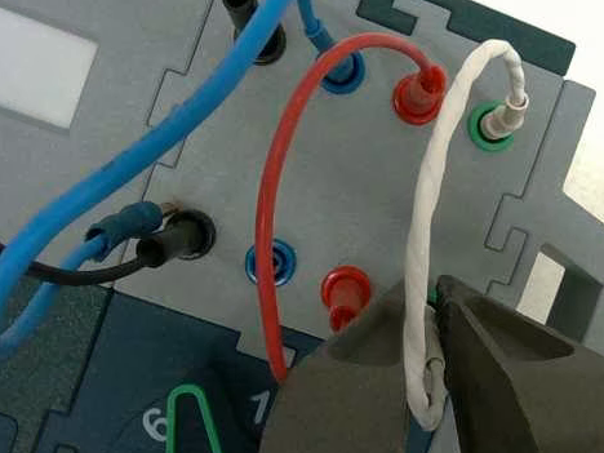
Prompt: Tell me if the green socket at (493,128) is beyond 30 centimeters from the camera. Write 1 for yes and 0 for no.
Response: 0

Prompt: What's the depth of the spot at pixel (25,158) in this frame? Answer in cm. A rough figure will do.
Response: The estimated depth of the spot at pixel (25,158) from the camera is 16 centimeters.

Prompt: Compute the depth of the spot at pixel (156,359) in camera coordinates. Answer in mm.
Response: Seen from the camera, the spot at pixel (156,359) lies at a depth of 161 millimeters.

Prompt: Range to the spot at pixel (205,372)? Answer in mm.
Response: The spot at pixel (205,372) is at a depth of 155 millimeters.

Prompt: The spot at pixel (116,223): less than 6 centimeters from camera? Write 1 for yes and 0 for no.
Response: 0

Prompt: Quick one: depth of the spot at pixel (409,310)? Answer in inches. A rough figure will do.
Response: From the lens, the spot at pixel (409,310) is about 4 inches away.

